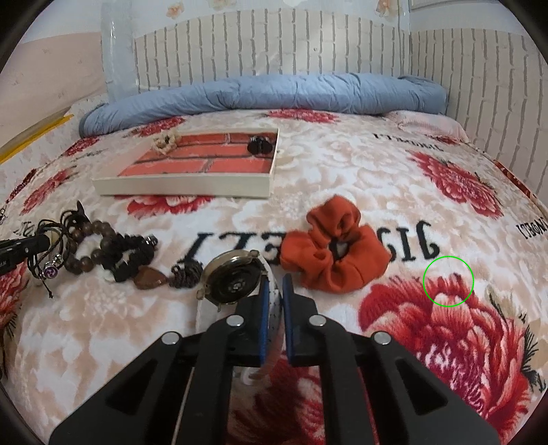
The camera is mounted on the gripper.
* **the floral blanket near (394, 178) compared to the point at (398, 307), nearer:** the point at (398, 307)
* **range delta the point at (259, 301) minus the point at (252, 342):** 2.4 centimeters
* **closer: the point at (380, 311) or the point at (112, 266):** the point at (380, 311)
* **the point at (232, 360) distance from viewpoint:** 6.1 centimeters
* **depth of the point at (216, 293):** 12.2 centimeters
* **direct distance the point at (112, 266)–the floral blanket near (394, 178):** 41.9 centimeters
